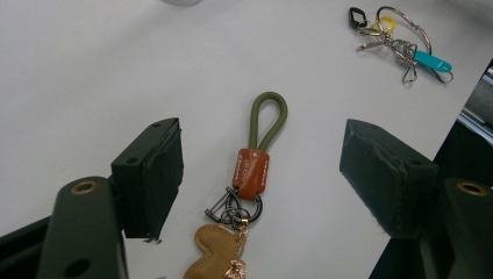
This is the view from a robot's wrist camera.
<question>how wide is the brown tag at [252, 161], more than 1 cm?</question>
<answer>yes</answer>
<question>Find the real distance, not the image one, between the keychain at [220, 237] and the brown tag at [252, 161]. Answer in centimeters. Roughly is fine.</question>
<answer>6 cm</answer>
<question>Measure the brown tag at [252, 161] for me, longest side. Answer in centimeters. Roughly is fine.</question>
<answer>4 cm</answer>
